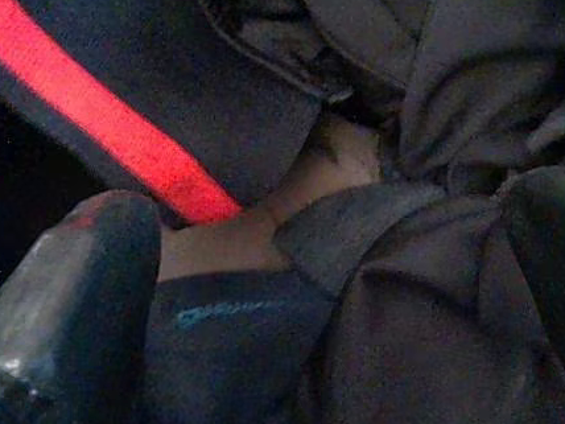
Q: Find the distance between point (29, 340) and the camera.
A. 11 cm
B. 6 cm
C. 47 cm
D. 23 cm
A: B
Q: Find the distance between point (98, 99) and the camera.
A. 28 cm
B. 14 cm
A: B
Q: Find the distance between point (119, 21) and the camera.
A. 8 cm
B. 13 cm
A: B
